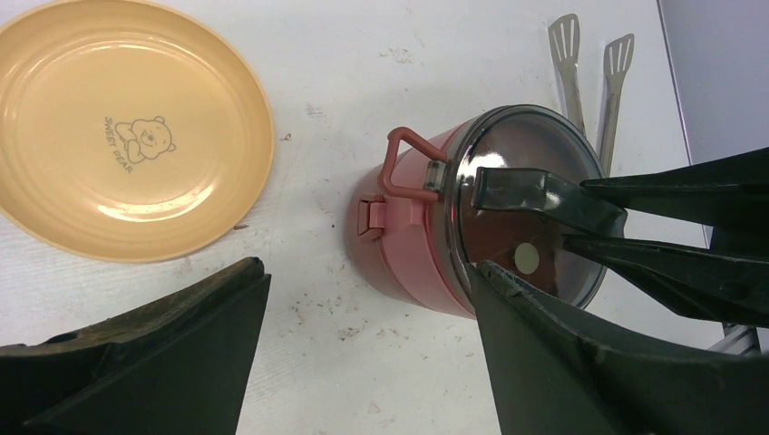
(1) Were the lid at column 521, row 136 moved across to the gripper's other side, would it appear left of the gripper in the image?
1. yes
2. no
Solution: 1
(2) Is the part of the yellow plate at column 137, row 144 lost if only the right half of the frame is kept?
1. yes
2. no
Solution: 1
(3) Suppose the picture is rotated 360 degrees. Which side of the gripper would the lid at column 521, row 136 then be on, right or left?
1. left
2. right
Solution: 2
